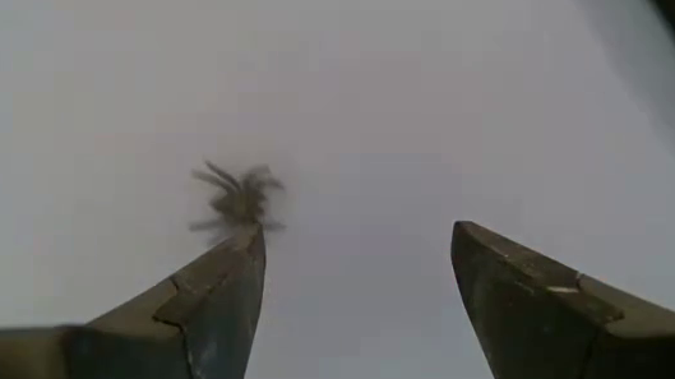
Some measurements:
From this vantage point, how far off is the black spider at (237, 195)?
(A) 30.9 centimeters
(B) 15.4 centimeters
B
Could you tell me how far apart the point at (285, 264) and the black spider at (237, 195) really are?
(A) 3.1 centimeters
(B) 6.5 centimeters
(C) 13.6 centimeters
A
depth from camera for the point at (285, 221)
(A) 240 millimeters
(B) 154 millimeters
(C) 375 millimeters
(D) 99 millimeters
B
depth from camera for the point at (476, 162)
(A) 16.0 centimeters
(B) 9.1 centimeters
A
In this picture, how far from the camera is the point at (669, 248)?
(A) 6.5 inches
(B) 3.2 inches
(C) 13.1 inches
A
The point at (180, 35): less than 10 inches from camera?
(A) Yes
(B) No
A
